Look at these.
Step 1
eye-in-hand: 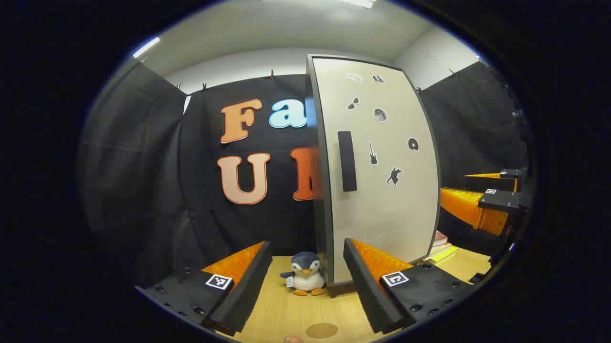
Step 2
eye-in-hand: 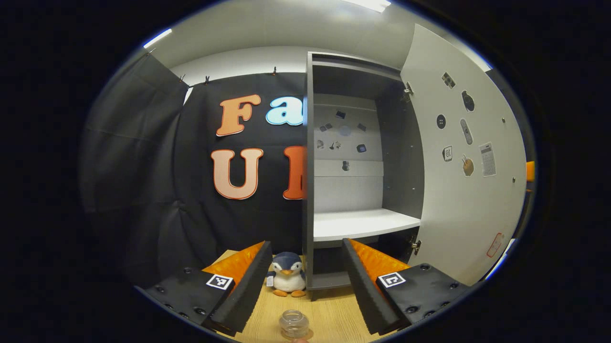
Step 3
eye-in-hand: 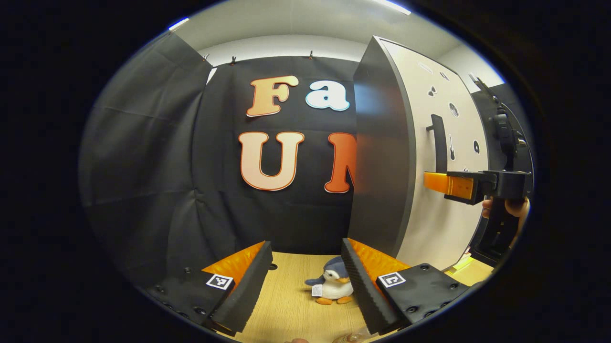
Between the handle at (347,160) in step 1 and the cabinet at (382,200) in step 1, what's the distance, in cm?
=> 15.9 centimeters
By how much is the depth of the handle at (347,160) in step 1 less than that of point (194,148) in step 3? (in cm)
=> 33.0 centimeters
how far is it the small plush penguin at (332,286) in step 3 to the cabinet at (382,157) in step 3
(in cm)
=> 45.0 centimeters
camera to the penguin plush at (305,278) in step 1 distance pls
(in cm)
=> 43.7 centimeters
